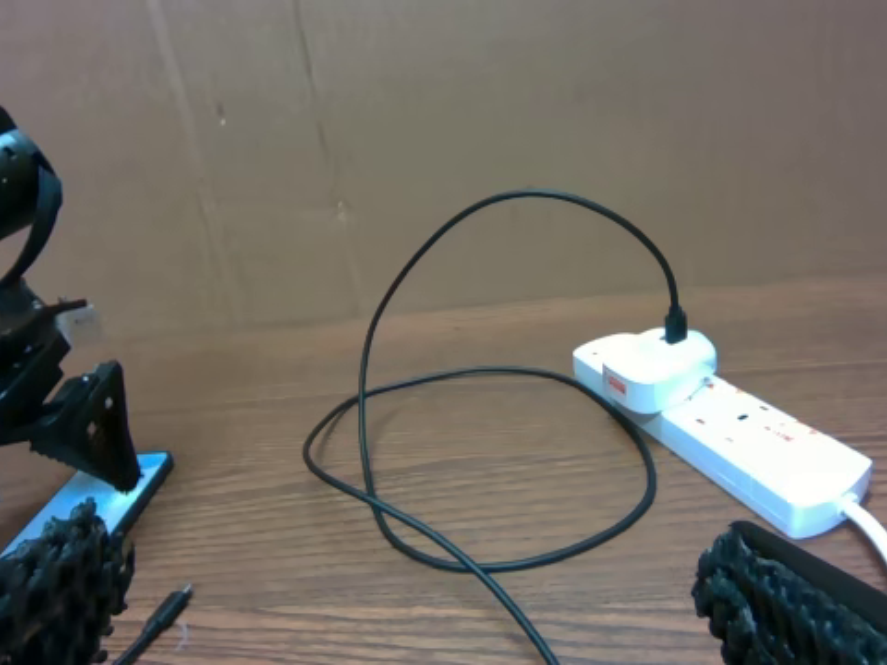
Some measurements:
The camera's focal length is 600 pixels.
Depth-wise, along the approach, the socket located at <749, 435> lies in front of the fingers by 217 mm.
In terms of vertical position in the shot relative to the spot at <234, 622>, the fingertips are further up.
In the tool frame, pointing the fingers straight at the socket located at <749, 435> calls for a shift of 184 mm to the right and 126 mm down.
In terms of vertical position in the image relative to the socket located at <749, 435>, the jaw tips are further down.
